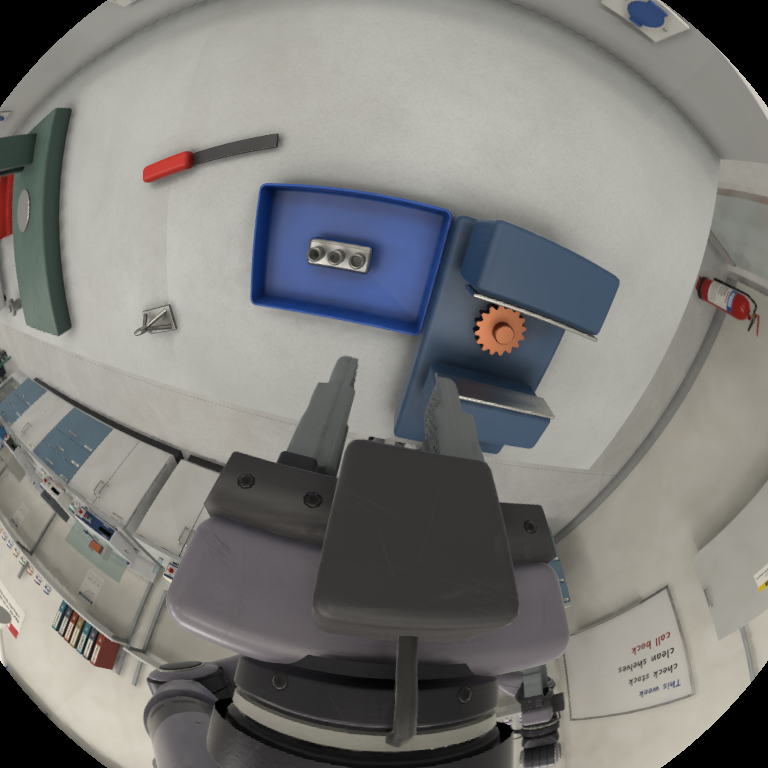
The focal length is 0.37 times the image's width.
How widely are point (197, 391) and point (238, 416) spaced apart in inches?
51.73

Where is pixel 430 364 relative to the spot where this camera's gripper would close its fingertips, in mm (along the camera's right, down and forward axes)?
(46, -24, 151)

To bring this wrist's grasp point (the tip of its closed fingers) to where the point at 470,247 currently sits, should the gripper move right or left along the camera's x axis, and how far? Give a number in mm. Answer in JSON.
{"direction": "right", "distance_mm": 71}

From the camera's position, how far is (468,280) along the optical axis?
0.721ft

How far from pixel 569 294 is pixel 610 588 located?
8.419ft

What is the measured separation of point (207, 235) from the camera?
0.928ft

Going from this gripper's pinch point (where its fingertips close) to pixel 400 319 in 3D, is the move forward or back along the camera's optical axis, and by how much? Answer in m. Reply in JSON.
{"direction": "forward", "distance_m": 0.174}

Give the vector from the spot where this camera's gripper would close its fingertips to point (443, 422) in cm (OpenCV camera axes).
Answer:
(2.0, 1.4, -3.9)

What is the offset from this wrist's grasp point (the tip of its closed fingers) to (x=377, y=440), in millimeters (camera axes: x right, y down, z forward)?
(-25, 168, 689)

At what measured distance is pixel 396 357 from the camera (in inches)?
14.32

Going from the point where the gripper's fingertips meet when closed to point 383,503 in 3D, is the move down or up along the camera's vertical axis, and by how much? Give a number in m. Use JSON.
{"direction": "down", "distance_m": 0.017}

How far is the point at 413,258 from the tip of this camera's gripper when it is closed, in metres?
0.197

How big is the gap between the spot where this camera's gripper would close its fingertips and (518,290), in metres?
0.126

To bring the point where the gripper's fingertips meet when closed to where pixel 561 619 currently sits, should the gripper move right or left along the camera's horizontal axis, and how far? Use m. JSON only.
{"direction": "right", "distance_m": 0.038}

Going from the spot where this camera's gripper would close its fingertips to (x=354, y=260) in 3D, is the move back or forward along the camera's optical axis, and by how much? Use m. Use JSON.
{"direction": "forward", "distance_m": 0.119}

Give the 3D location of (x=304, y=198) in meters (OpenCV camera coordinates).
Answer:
(-0.088, -0.204, 0.260)

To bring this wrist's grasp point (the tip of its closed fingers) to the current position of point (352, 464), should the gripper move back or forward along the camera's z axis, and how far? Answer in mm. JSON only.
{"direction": "back", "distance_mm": 108}

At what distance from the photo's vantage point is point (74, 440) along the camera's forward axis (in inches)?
54.56

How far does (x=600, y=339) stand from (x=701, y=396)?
1932mm

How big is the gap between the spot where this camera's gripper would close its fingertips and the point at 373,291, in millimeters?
193
